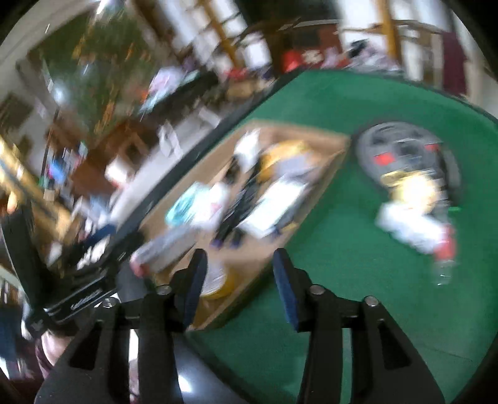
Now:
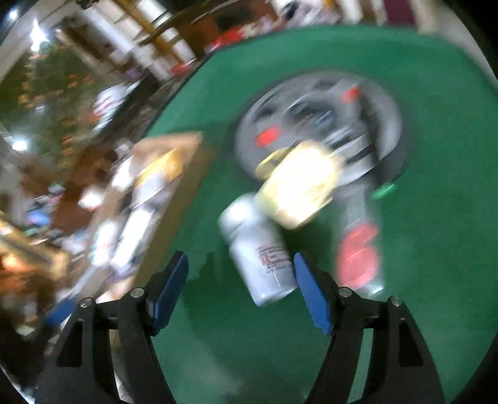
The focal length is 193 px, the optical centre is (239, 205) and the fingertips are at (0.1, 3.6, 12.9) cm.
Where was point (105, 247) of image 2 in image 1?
[215, 210]
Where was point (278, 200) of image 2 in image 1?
[406, 201]
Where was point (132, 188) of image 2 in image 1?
[258, 161]
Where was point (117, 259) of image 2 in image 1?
[252, 220]
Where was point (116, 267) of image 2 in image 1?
[249, 228]
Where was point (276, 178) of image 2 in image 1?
[407, 187]
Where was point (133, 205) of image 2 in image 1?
[270, 175]
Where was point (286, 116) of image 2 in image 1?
[396, 148]
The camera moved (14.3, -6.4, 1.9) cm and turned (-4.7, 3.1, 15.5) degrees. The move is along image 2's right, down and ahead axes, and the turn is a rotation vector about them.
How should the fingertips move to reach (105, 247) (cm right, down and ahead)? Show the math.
In image 1: (215, 210)
Lens distortion: too large to triangulate
Depth ≈ 22.2 cm
Right of the camera ≈ -19.1 cm
Down from the camera ≈ 6.0 cm
From the fingertips = (right, down, depth) − fingertips = (-19.1, 6.0, 22.2) − (0.1, 3.6, 12.9) = (-19.2, 2.4, 9.3) cm
Is that point where the fingertips would close? no
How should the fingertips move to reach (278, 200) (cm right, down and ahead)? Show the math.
In image 1: (406, 201)
Lens distortion: too large to triangulate
Depth ≈ 13.9 cm
Right of the camera = (x − centre x) × depth / focal length = (278 − 239) × 13.9 / 193 = 2.8 cm
Down from the camera = (y − centre y) × depth / focal length = (200 − 205) × 13.9 / 193 = -0.4 cm
From the fingertips = (right, down, depth) − fingertips = (2.8, -0.4, 13.9) − (0.1, 3.6, 12.9) = (2.7, -4.0, 1.0) cm
Is that point where the fingertips would close? no
